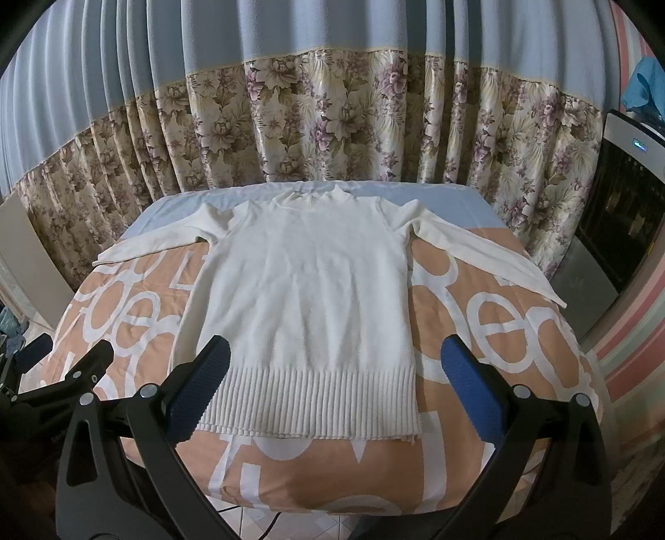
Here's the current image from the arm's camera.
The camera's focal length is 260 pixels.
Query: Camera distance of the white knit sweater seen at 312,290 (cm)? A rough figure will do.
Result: Depth: 39 cm.
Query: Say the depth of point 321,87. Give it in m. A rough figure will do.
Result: Roughly 0.62 m.
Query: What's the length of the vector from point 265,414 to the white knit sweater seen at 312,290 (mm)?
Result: Just about 197 mm.
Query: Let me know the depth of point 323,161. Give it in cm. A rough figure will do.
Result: 79 cm or so.
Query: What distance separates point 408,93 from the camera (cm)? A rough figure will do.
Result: Estimated at 66 cm.
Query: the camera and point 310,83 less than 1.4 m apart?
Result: yes
